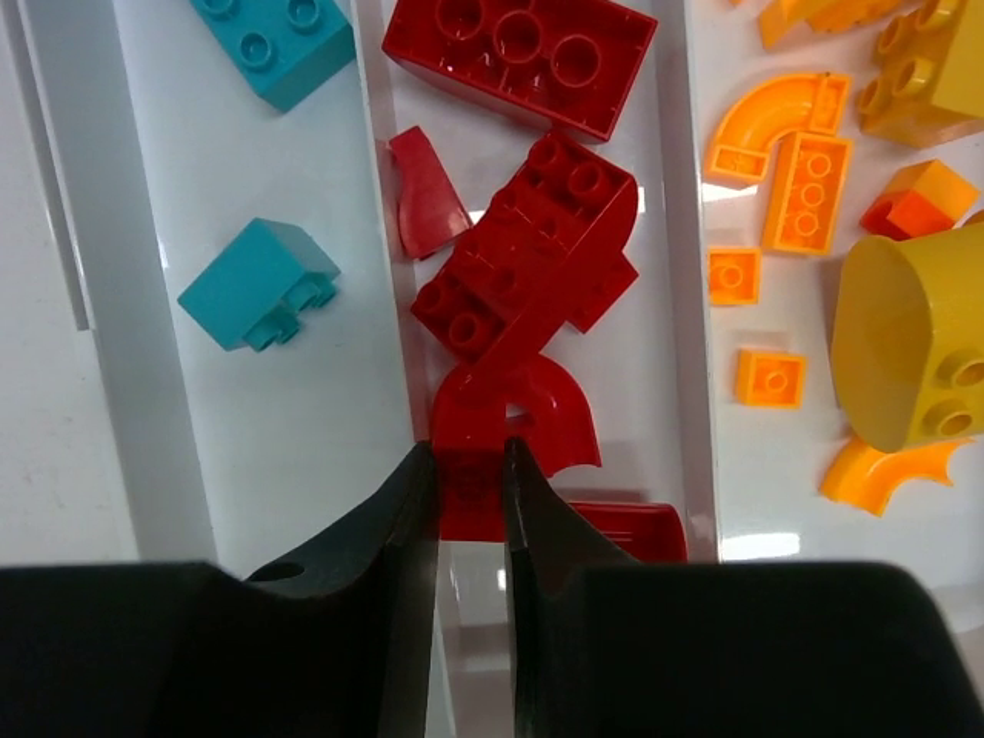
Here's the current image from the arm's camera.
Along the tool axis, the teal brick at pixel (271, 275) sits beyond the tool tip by 1.6 inches.
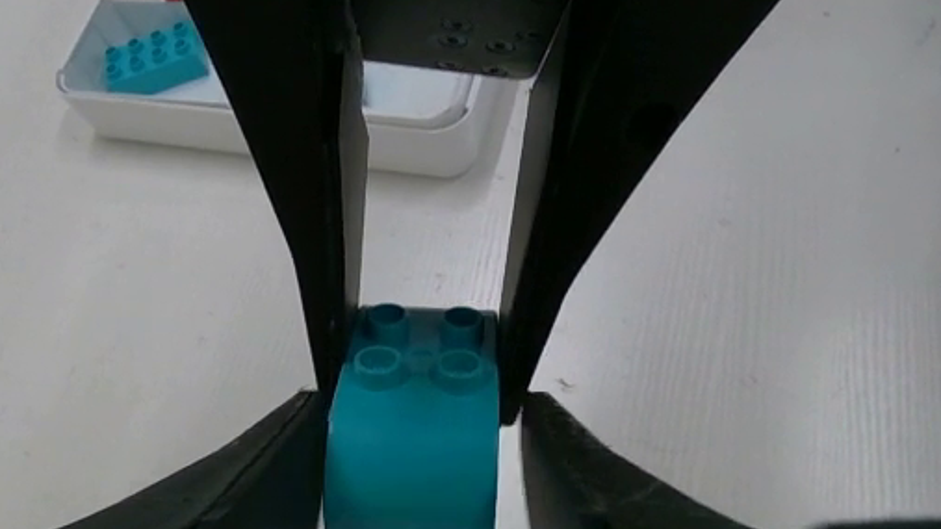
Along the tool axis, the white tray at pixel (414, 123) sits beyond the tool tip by 9.4 inches.
